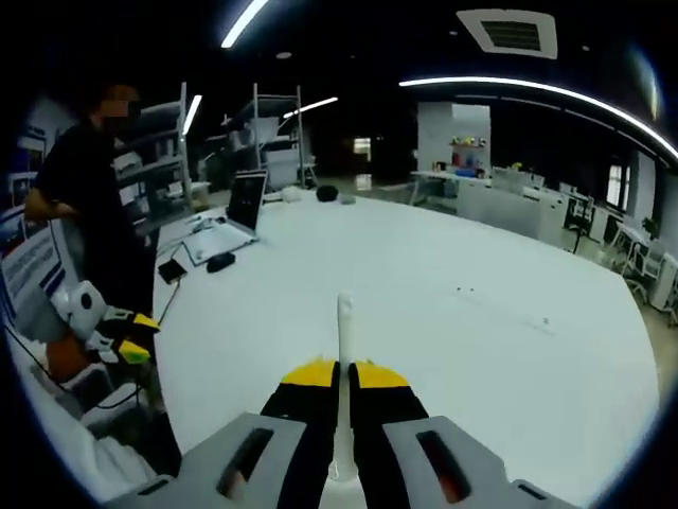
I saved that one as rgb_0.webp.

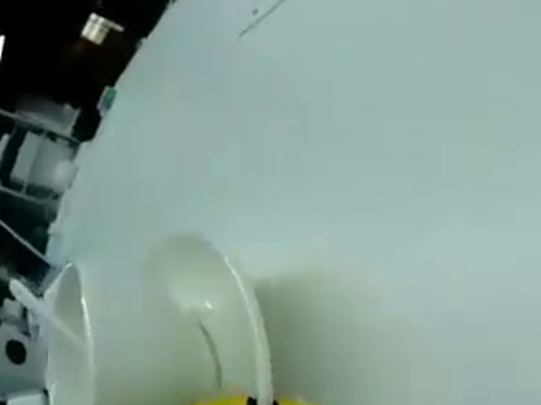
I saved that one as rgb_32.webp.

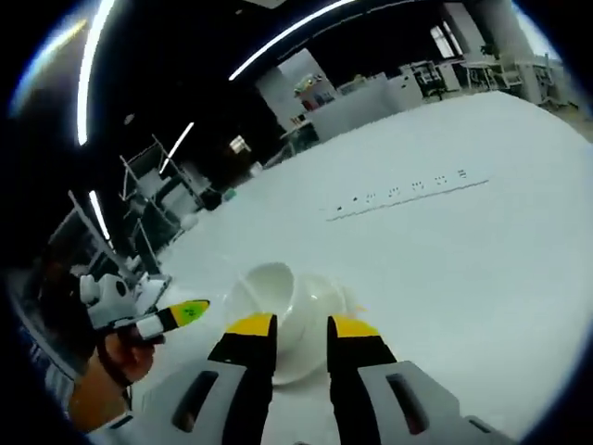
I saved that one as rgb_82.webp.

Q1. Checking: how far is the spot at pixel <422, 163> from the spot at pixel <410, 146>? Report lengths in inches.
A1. 4.0 inches

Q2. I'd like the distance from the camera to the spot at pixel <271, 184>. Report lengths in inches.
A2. 30.7 inches

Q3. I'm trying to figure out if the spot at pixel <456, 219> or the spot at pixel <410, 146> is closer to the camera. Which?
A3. The spot at pixel <456, 219>

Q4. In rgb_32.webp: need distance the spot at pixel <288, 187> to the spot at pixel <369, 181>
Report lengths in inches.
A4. 2.3 inches

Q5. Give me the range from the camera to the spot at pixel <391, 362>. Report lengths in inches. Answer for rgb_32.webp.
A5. 4.7 inches

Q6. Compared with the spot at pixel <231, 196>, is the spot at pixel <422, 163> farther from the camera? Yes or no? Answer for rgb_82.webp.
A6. No

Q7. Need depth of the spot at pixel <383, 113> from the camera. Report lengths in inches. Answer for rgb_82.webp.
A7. 29.4 inches

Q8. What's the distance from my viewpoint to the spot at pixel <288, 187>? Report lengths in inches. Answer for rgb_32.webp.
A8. 8.1 inches

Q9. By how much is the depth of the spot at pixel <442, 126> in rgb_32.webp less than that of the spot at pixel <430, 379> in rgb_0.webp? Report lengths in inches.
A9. 5.1 inches

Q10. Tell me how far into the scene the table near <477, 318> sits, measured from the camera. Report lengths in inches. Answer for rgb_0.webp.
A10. 14.6 inches

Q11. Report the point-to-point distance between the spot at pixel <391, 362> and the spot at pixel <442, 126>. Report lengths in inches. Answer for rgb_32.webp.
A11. 4.0 inches

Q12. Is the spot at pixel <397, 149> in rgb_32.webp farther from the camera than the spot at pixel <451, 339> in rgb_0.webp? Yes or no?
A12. No

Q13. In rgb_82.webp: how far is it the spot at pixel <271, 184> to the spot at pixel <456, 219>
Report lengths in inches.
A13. 27.1 inches

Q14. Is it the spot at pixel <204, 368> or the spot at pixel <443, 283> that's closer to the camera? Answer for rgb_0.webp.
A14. The spot at pixel <204, 368>

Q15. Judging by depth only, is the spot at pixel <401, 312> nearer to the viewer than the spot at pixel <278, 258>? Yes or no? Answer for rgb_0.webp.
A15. Yes

